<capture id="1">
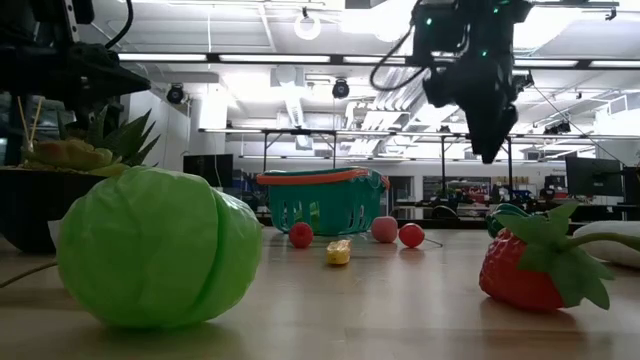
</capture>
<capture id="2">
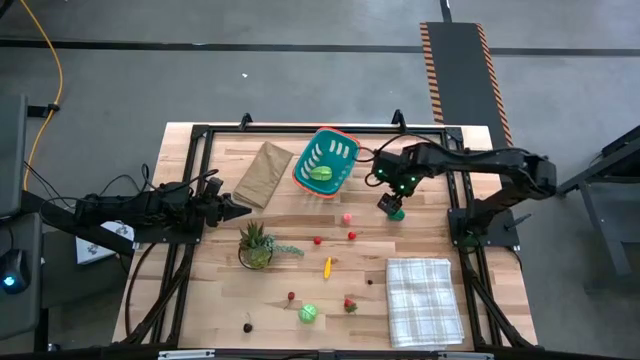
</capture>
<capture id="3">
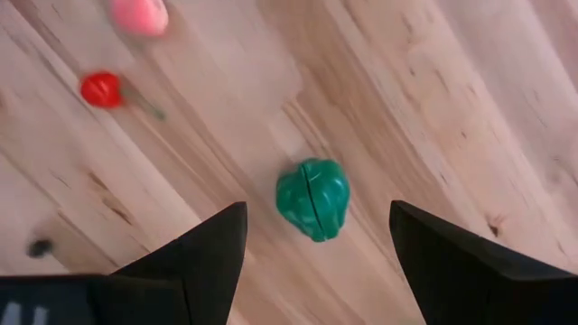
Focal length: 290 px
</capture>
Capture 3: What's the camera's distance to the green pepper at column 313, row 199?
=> The depth of the green pepper at column 313, row 199 is 175 mm.
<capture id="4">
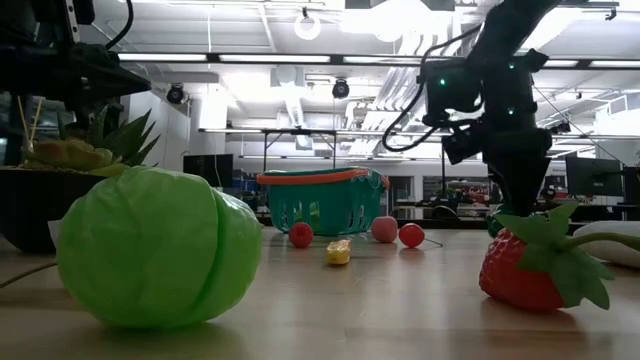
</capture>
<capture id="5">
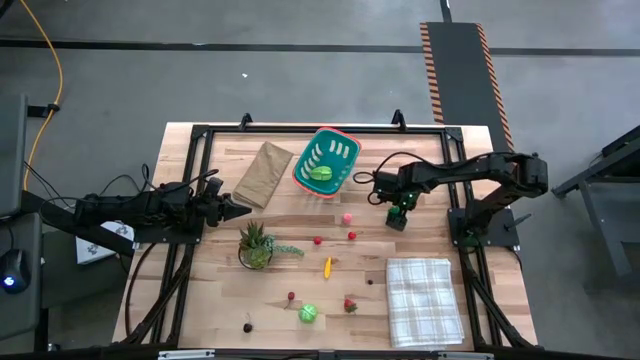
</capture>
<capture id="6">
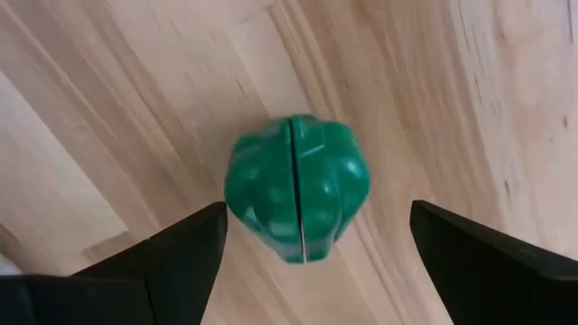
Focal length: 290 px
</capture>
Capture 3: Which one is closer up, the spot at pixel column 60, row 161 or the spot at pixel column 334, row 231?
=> Of the spot at pixel column 60, row 161 and the spot at pixel column 334, row 231, the camera is closer to the spot at pixel column 334, row 231.
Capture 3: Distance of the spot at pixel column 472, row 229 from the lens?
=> The photo places the spot at pixel column 472, row 229 at a depth of 225 mm.
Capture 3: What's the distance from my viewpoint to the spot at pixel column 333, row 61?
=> The spot at pixel column 333, row 61 sits 195 mm from the camera.
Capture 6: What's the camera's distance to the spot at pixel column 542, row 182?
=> The photo places the spot at pixel column 542, row 182 at a depth of 134 mm.
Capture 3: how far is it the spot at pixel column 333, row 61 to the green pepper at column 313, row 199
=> Measured point to point, the spot at pixel column 333, row 61 and the green pepper at column 313, row 199 are 92 mm apart.
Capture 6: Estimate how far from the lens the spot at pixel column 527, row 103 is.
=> By my estimate, the spot at pixel column 527, row 103 is 120 mm from the camera.
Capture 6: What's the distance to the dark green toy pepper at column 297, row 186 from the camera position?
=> The dark green toy pepper at column 297, row 186 is at a depth of 89 mm.
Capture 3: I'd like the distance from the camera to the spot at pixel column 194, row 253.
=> The spot at pixel column 194, row 253 has a depth from the camera of 66 mm.
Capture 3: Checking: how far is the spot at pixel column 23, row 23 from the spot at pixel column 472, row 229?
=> The vector from the spot at pixel column 23, row 23 to the spot at pixel column 472, row 229 has a length of 356 mm.
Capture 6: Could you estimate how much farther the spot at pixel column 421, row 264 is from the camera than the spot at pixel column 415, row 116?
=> The spot at pixel column 421, row 264 is more remote from the camera than the spot at pixel column 415, row 116 by 30 mm.
